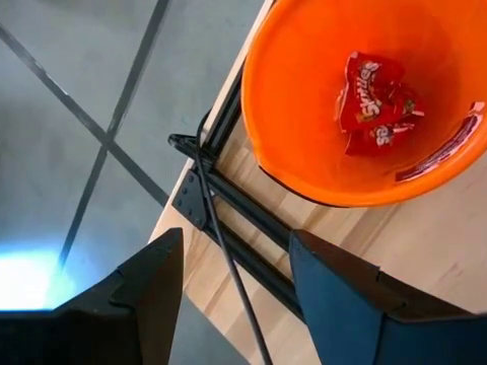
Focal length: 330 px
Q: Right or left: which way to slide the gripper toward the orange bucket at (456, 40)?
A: The orange bucket at (456, 40)? right.
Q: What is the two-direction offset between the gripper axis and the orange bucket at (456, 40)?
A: Shift 157 millimetres right and 73 millimetres up.
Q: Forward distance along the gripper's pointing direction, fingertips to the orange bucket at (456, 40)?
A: Still 145 millimetres.
